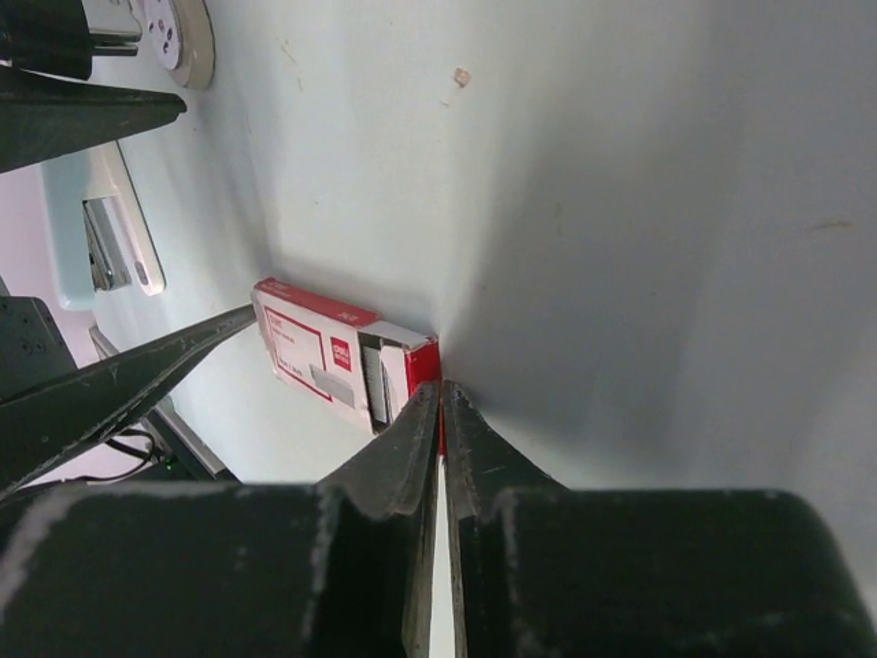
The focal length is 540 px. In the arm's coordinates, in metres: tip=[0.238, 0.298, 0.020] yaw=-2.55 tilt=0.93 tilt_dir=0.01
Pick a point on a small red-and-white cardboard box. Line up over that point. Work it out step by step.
Small red-and-white cardboard box: at (358, 362)
Going straight down, the gripper lands at: (443, 391)
Error right in the image ~ -0.025 m
Error up in the image ~ 0.004 m
Image right, in the arm's axes = (cos(yaw), sin(yaw)) = (cos(-2.55), sin(-2.55)) = (-0.830, -0.558)
Image up, in the arm's axes = (-sin(yaw), cos(yaw)) = (0.558, -0.830)
Move = error right * image right + error up * image up = -0.025 * (-0.830, -0.558) + 0.004 * (0.558, -0.830) = (0.023, 0.011) m
Target = tip + move = (0.238, 0.298) + (0.023, 0.011) = (0.261, 0.309) m
Length of the move = sqrt(0.023**2 + 0.011**2) = 0.025 m
Lined up before moving (within 0.02 m)? 0.025 >= 0.02, so no
